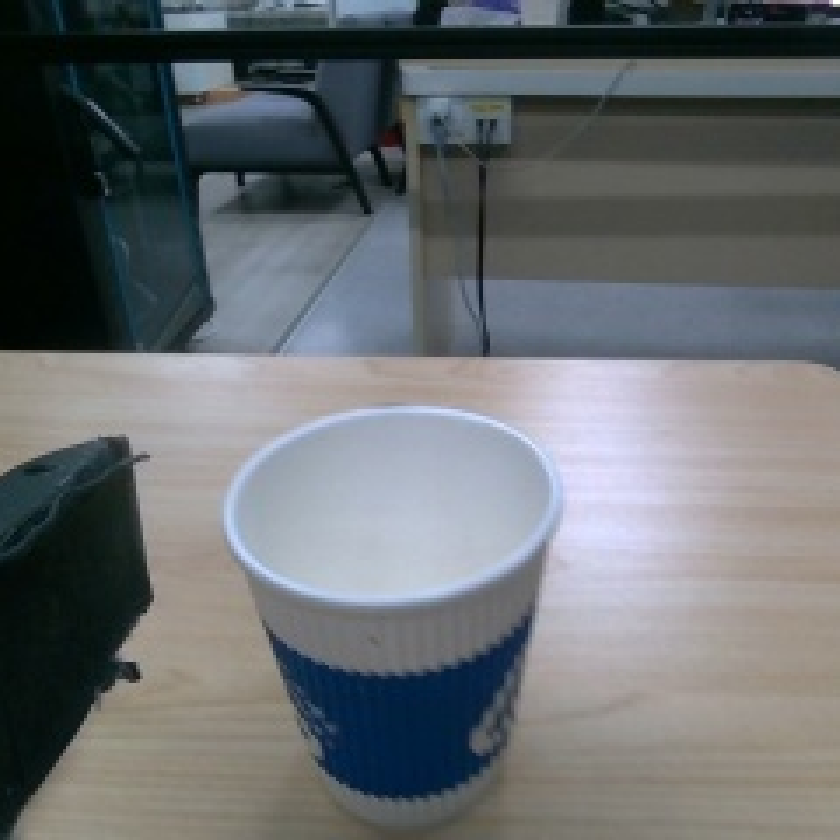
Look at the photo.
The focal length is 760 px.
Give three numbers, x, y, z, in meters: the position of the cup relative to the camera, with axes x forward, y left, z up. (0.150, 0.011, -0.036)
